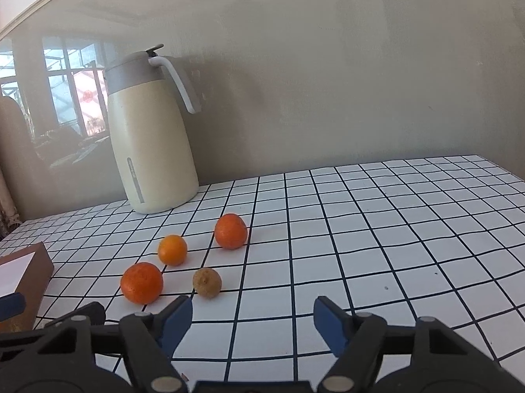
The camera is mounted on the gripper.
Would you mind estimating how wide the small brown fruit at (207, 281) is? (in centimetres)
2.6 centimetres.
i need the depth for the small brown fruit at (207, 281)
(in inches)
9.7 inches.
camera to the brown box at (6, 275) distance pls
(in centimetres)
32.3 centimetres.
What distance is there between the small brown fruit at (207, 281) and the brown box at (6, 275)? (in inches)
13.7 inches.
